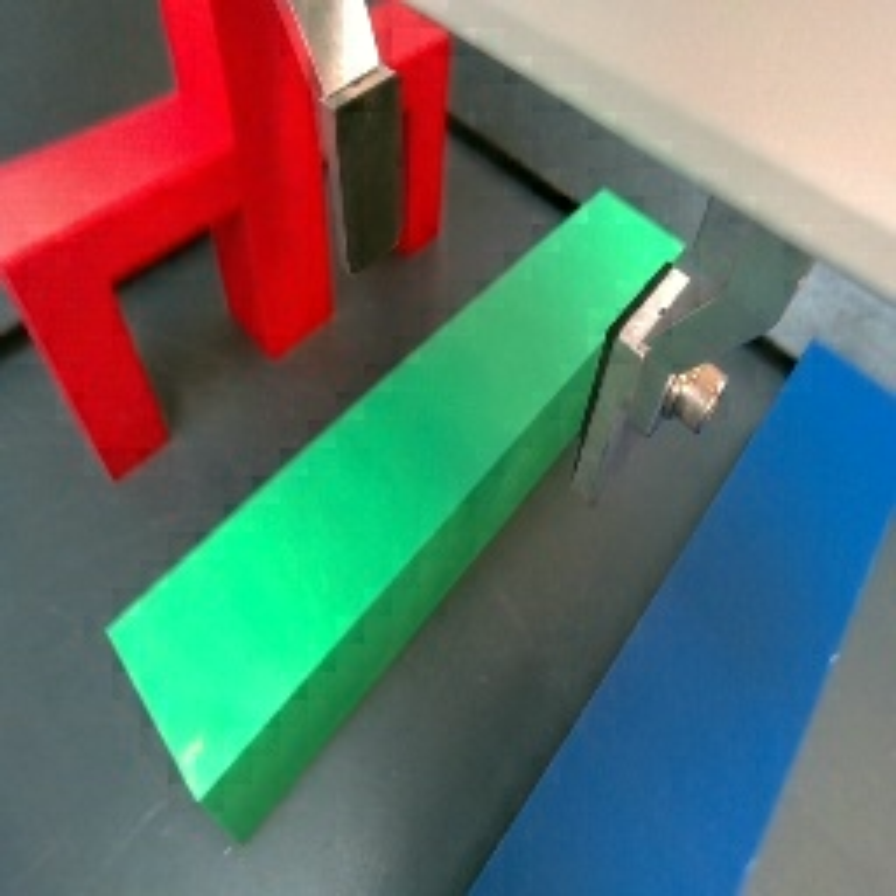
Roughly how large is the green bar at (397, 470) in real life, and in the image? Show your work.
Real size ~ 19.4 cm
Endpoints: (169, 745), (619, 204)
Size in pixels = sqrt((619 - 169)**2 + (745 - 204)**2) = 704 px
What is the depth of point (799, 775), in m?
0.150
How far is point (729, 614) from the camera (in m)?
0.129
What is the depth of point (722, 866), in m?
0.104
